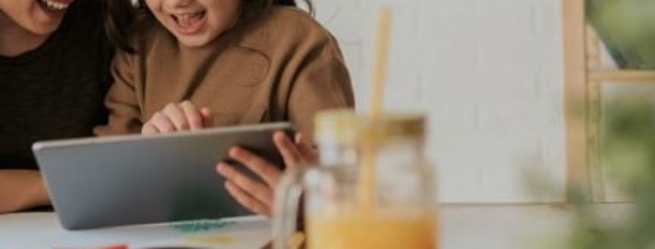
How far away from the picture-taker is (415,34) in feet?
10.8

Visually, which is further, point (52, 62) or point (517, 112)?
point (517, 112)

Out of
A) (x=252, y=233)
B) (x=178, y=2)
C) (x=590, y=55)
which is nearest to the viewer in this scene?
(x=252, y=233)

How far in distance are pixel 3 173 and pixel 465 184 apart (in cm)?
191

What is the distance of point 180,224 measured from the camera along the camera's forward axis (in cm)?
135

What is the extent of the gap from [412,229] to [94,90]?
42.6 inches

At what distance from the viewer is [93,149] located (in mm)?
1246

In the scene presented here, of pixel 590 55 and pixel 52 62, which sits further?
pixel 590 55

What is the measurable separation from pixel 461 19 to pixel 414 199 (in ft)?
7.98

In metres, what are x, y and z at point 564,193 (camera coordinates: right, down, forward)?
(0.10, 0.03, 0.60)

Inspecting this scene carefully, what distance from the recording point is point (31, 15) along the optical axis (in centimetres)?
170

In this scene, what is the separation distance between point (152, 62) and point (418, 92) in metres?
1.58

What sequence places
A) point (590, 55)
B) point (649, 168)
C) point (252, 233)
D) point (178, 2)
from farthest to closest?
point (590, 55), point (178, 2), point (252, 233), point (649, 168)

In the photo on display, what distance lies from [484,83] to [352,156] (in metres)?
2.44

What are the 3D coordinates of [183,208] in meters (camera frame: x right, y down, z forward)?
(-0.14, 0.08, 1.34)

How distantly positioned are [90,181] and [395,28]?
207 centimetres

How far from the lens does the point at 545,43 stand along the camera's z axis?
3207 millimetres

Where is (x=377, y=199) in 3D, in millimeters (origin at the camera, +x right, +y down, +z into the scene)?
(30, 46, 833)

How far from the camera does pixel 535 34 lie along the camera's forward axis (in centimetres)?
320

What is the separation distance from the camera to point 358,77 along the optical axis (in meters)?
3.36

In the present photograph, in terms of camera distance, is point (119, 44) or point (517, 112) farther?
point (517, 112)

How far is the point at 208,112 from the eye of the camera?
145cm

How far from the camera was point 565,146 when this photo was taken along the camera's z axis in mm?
3117
